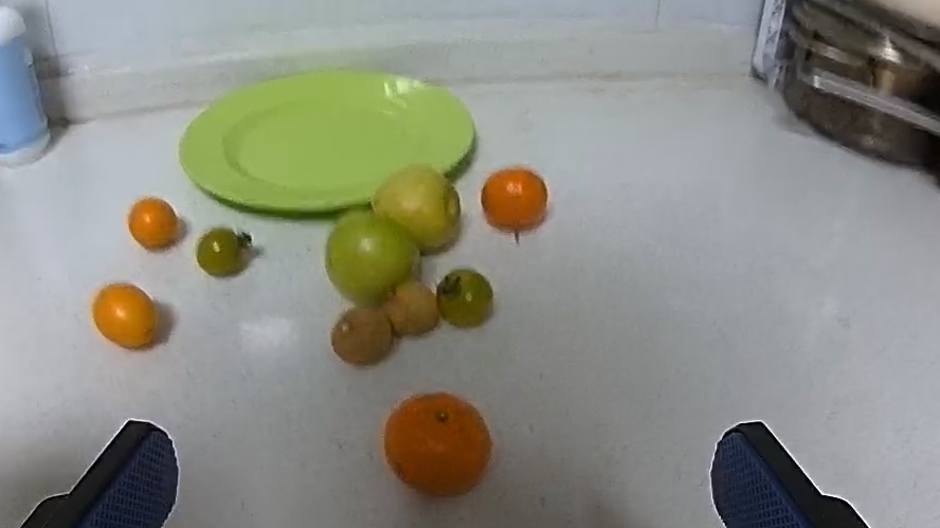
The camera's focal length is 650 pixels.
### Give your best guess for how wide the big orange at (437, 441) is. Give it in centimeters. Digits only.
4.2

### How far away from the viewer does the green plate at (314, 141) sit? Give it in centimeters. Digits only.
49.1

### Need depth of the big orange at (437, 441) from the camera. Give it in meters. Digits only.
0.239

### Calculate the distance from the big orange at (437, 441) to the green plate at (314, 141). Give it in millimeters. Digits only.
308

